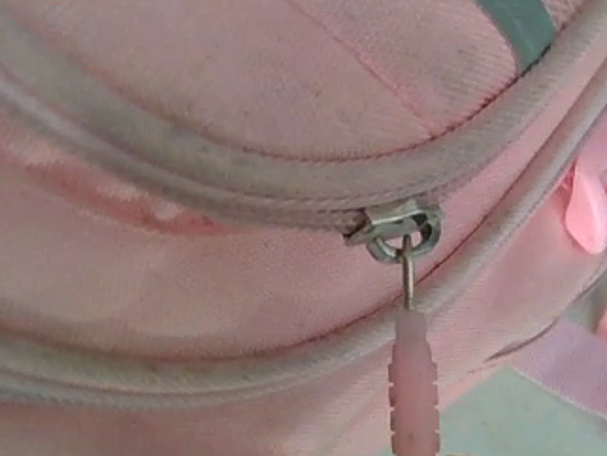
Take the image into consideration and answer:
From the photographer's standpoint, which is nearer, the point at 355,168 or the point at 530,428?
the point at 355,168

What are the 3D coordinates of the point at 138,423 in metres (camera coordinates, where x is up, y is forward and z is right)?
(-0.039, 0.154, -0.032)

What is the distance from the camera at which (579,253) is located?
0.623 feet

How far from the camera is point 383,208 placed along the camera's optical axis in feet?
0.405

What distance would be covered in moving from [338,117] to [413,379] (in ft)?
0.144

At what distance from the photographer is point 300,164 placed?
0.114 metres

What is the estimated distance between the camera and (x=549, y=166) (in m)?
0.152

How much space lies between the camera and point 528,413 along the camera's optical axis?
0.233 meters

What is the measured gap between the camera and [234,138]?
11.0 centimetres

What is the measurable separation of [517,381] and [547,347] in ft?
0.048

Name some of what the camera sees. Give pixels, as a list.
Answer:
- metal slider (394,230)

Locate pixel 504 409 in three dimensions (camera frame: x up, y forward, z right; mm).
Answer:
(-58, 230, 64)

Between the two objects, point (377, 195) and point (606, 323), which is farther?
point (606, 323)

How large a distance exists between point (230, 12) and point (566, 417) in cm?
18.8

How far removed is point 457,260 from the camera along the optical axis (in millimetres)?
147

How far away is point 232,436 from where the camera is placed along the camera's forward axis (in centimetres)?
16.2

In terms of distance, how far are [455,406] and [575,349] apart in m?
0.049

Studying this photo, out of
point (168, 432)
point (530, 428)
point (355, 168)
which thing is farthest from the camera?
point (530, 428)
